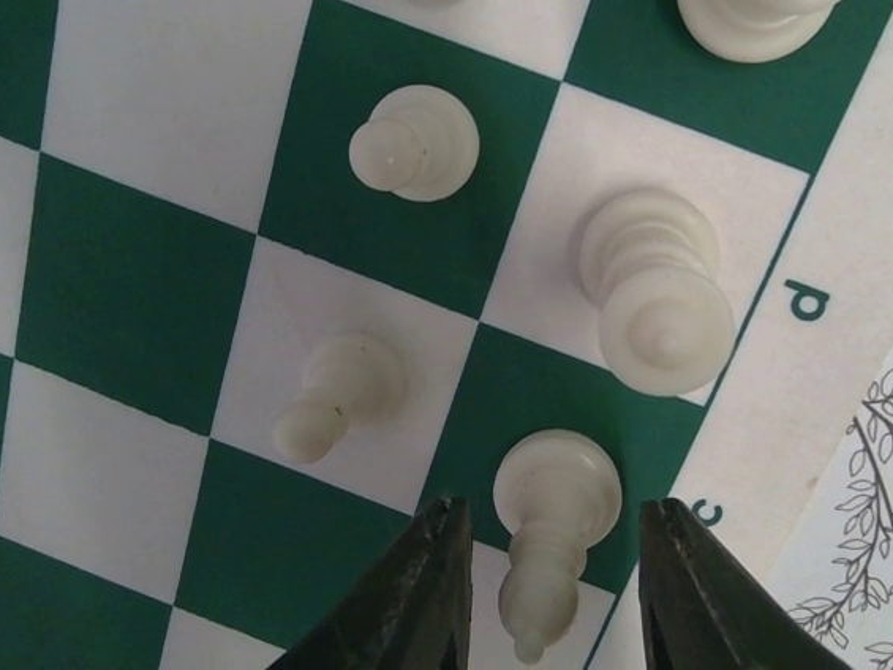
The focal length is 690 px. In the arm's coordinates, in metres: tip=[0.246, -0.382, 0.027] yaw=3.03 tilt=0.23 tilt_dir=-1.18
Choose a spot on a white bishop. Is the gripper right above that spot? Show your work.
White bishop: pixel (558, 500)
Going straight down, the gripper lands at: (553, 536)
Gap right in the picture: about 0.001 m
Gap up in the picture: about 0.003 m
Picture right, in the arm's axes = (cos(yaw), sin(yaw)) = (cos(3.03), sin(3.03)) = (-0.994, 0.111)
Picture up, in the arm's axes = (-sin(yaw), cos(yaw)) = (-0.111, -0.994)
Move = gap right * picture right + gap up * picture up = 0.001 * (-0.994, 0.111) + 0.003 * (-0.111, -0.994) = (-0.001, -0.003) m
Target = tip + move = (0.246, -0.382) + (-0.001, -0.003) = (0.245, -0.385) m
Distance to move = sqrt((-0.001)^2 + (-0.003)^2) = 0.003 m
Lined up (within 0.02 m)? 0.003 < 0.02, so yes
